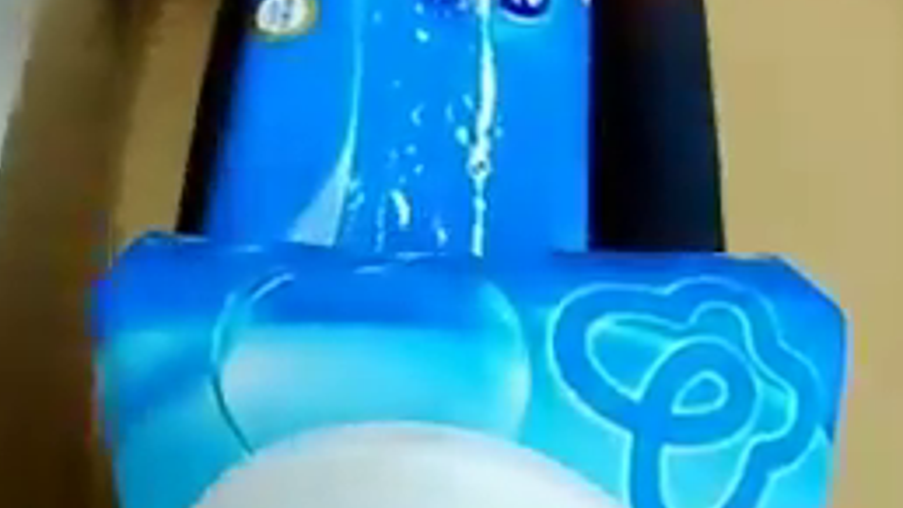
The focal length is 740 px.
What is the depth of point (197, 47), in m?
0.232
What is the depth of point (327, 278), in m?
0.079
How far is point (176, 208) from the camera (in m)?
0.218
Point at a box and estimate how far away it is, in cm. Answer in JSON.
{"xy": [855, 75], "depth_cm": 17.7}
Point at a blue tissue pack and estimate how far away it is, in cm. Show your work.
Location: (411, 68)
Edge pixels: (238, 62), (587, 90)
Apparent span = √((587 - 238)² + (90 - 62)²) = 350 px
Physical span ≈ 9.2 cm
Depth = focal length · physical span / apparent span = 740 · 9.2 / 350 = 19.5 cm
